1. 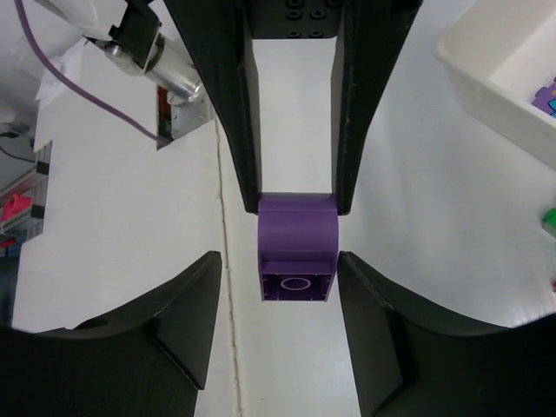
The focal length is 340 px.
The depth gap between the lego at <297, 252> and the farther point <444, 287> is 16.6 centimeters.
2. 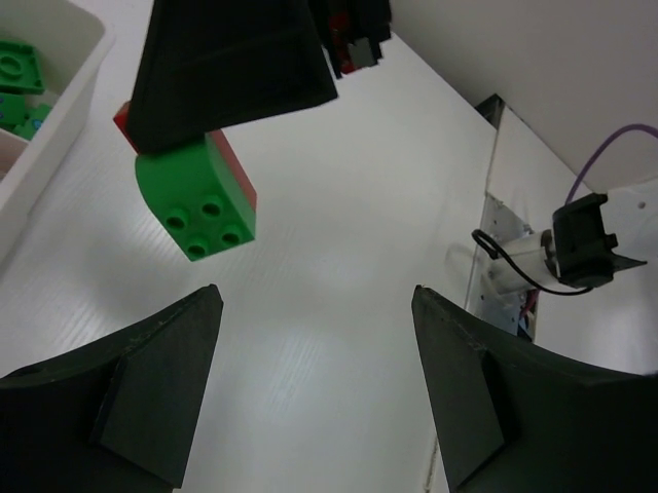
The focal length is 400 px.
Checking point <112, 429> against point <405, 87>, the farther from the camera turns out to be point <405, 87>.
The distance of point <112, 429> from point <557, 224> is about 46.1 centimeters.
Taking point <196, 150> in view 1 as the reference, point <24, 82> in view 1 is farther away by 49.4 centimeters.
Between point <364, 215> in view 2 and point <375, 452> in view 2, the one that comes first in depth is point <375, 452> in view 2.
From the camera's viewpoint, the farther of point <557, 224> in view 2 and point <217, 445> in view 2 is point <557, 224> in view 2.
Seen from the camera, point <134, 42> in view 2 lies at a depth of 35.5 centimeters.
